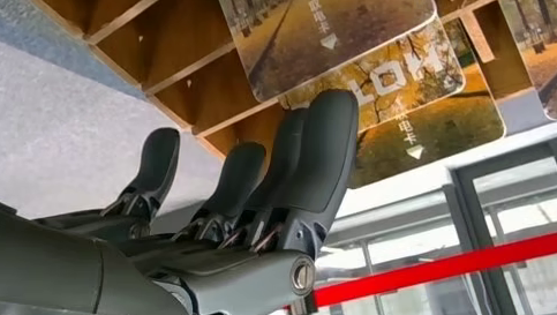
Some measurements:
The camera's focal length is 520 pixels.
**Question:** How far does point (207, 54) lie from the point of view of this shot, in cm?
**Answer:** 16.7

**Question:** What distance separates point (504, 91) from the camera, in cm?
**Answer:** 16.6

**Question:** quick q: point (549, 87) under 6.3 centimeters from the cam?
**Answer:** no

**Question:** how far is it point (281, 14) to point (428, 69)
(Unit: cm)
**Answer:** 4.5

